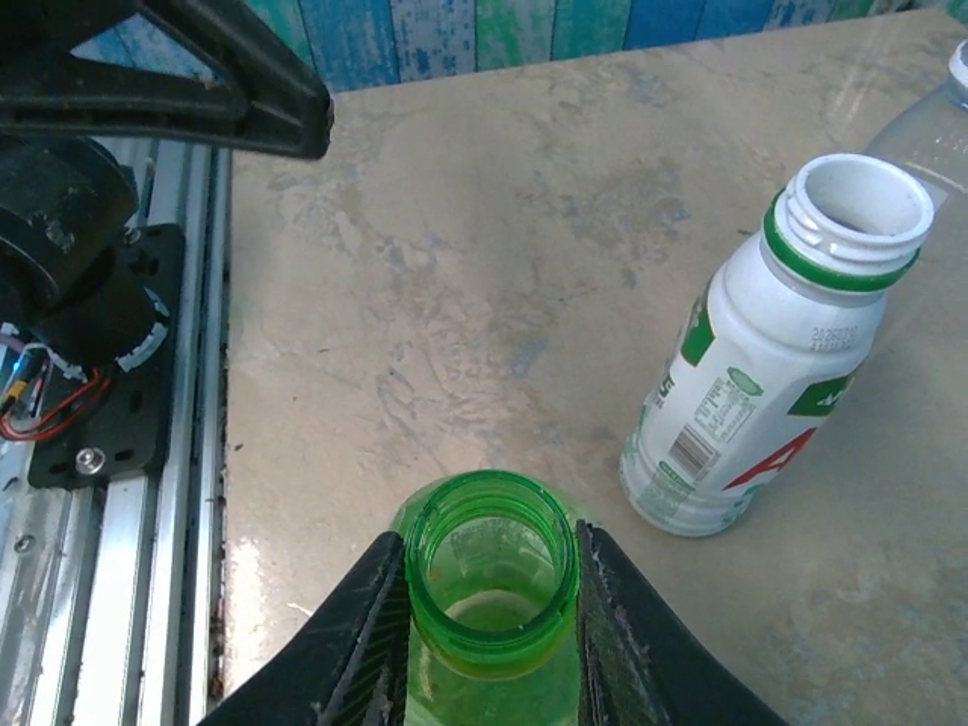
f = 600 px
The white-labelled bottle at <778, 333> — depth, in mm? 177 millimeters
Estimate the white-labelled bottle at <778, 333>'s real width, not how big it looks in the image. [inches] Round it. 2 inches
